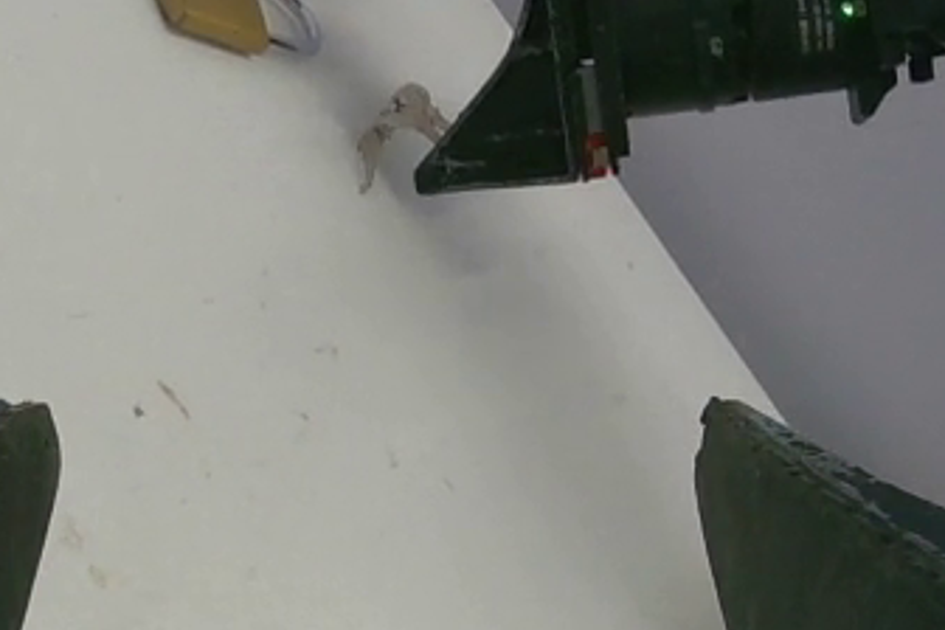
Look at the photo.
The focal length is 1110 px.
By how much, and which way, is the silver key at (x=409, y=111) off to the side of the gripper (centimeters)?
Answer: 1.6 centimeters right, more or less.
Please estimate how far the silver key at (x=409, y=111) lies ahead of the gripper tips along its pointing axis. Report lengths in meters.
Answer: That'd be 0.357 meters.
